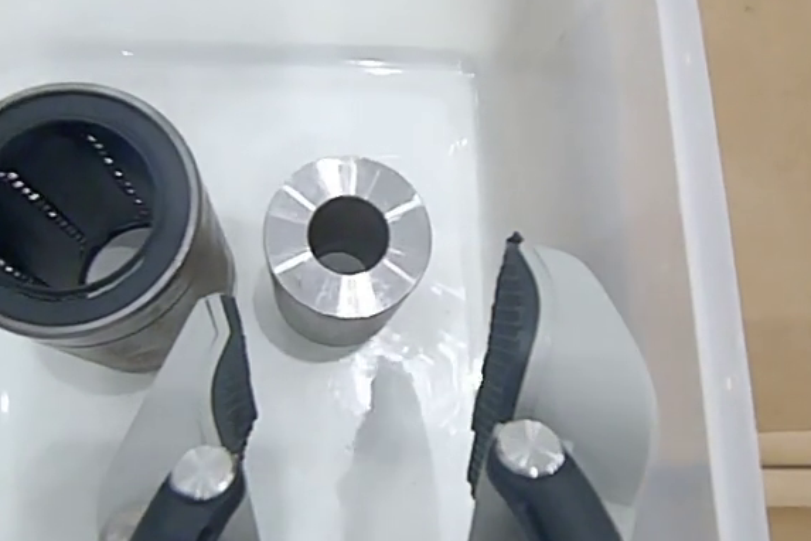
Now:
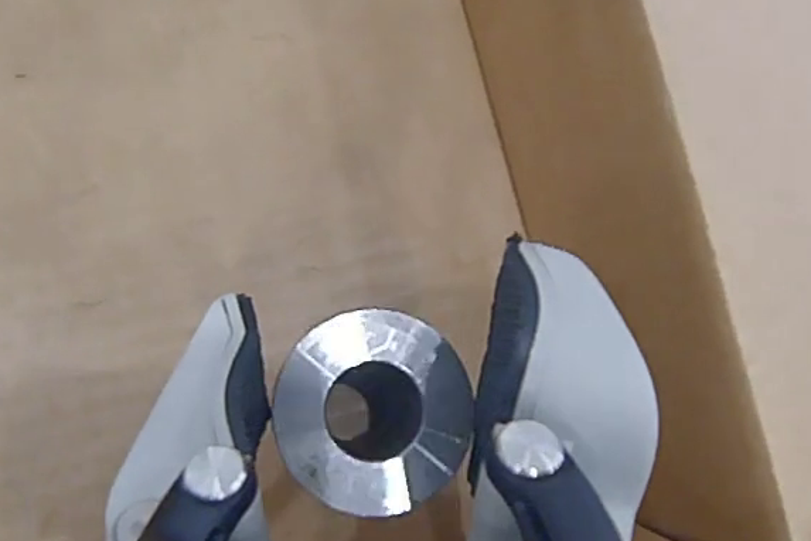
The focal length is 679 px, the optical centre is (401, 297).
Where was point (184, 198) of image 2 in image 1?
out of view
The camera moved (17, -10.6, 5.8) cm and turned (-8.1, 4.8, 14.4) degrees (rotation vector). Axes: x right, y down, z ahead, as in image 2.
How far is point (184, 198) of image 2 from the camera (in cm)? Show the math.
Match in image 1: out of view, so can't triangulate
Estimated depth ≈ 17.4 cm
